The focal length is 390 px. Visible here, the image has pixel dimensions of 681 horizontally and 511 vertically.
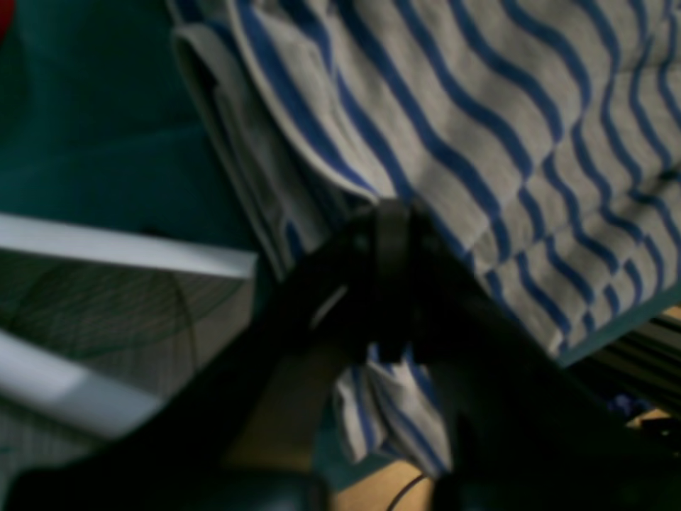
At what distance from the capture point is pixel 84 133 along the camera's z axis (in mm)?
131

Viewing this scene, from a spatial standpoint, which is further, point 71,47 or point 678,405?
point 678,405

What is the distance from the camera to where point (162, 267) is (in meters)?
0.12

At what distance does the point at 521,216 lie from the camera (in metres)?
0.16

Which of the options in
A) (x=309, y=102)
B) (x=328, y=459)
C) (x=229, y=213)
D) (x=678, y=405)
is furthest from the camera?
(x=678, y=405)

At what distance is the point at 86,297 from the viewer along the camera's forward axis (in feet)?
0.46

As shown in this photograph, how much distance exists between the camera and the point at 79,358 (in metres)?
0.15

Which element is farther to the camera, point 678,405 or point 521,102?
point 678,405

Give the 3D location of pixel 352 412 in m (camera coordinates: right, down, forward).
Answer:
(0.005, 0.062, 0.151)

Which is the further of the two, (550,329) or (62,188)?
(550,329)

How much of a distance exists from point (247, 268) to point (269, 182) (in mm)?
29

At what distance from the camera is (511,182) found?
0.465ft

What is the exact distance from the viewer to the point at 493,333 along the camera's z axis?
6.6 cm

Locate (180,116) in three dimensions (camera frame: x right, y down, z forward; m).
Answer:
(-0.052, -0.046, 0.136)

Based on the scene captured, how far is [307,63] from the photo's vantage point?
0.371 ft

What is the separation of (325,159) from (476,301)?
0.07m

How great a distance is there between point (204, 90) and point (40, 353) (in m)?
0.10

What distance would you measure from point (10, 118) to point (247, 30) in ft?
0.25

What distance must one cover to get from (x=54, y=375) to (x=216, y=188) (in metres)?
0.08

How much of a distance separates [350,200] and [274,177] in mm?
26

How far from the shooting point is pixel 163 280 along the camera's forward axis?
0.14m

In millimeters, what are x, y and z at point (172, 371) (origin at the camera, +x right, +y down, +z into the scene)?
(-62, 44, 153)

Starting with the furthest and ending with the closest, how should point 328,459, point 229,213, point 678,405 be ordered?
point 678,405 → point 328,459 → point 229,213
